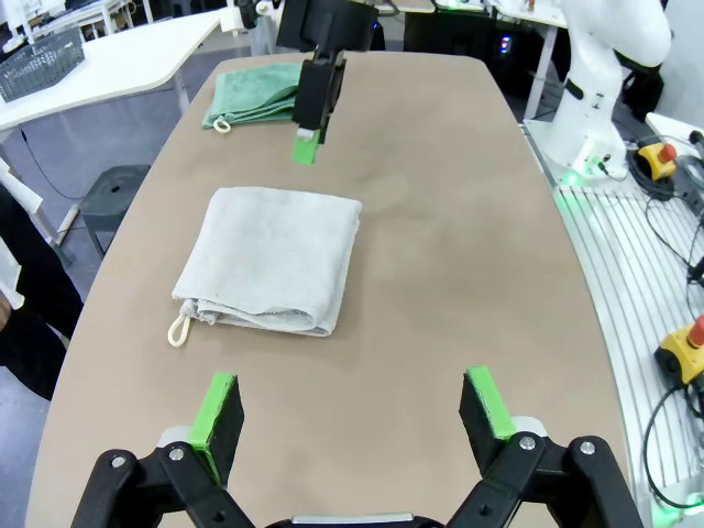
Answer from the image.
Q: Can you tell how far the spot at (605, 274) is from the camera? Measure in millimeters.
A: 594 millimeters
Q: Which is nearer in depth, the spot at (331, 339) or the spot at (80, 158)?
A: The spot at (331, 339)
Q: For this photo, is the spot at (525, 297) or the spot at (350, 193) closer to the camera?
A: The spot at (525, 297)
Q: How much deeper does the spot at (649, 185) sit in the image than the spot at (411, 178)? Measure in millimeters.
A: 197 millimeters
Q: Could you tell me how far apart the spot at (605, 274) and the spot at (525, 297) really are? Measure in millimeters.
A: 314 millimeters
